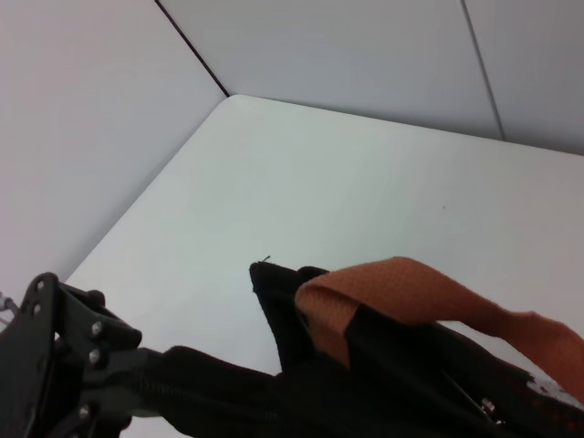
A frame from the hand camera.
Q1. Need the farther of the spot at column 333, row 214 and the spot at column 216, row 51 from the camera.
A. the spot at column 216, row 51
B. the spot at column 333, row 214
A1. A.

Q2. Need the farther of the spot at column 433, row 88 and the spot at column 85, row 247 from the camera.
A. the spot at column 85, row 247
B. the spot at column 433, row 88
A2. A.

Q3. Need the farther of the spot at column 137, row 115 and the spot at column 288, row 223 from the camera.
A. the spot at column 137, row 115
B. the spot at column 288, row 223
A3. A.

